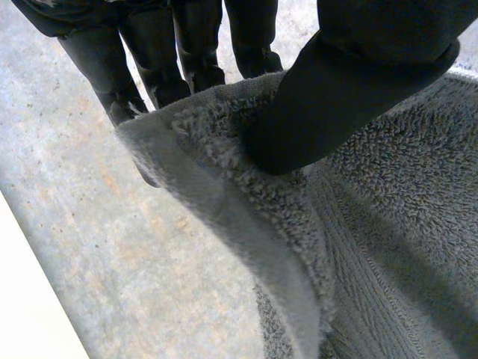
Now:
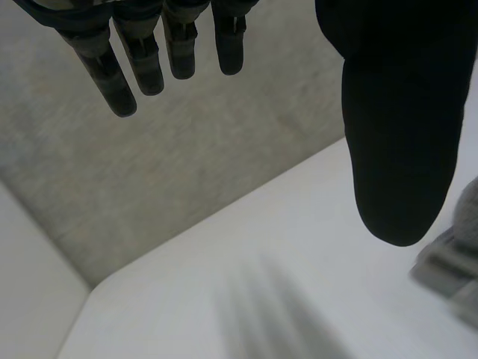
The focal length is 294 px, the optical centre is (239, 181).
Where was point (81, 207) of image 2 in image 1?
out of view
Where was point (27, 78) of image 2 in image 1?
[117, 248]
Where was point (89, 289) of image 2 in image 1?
out of view
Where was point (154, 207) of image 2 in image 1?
out of view
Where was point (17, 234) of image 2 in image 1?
out of view
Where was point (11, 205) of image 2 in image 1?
out of view
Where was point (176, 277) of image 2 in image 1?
out of view
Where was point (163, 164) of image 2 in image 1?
[229, 319]
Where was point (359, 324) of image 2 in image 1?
out of view
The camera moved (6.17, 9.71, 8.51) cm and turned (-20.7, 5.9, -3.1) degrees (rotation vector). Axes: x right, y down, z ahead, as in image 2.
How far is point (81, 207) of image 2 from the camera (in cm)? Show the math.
In image 1: out of view, so can't triangulate
Depth by eye ~ 64.4 cm
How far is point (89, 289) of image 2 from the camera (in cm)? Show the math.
In image 1: out of view, so can't triangulate
Depth by eye ~ 66.5 cm
